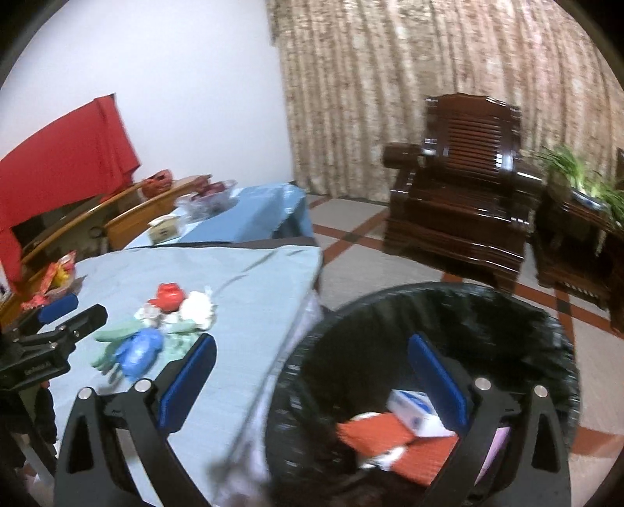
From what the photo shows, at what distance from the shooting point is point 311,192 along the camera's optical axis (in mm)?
2614

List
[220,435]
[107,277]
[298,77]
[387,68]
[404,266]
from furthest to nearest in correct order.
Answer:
[298,77], [387,68], [404,266], [107,277], [220,435]

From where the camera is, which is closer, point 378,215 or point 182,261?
point 182,261

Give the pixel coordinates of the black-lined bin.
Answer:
[561,351]

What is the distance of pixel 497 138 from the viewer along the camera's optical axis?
104.0 cm

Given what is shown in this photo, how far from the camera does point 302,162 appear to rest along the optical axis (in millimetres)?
2500

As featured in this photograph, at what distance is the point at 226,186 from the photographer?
2.902ft

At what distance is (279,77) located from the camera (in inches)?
79.60

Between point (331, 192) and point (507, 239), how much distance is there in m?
1.860

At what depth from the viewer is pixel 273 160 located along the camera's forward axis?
2.380 m

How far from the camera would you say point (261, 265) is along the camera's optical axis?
45.6 cm

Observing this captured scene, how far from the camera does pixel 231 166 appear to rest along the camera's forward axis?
202.1 centimetres

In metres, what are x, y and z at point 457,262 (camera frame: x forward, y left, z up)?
(1.191, -0.831, 0.020)

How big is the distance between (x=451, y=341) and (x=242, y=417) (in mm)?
293

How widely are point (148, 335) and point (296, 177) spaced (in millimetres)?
2630

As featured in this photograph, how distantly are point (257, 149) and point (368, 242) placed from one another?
5.009 feet

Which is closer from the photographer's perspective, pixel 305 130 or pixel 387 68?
pixel 387 68

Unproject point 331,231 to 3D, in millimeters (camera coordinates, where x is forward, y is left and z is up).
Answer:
(1732, -139, 255)
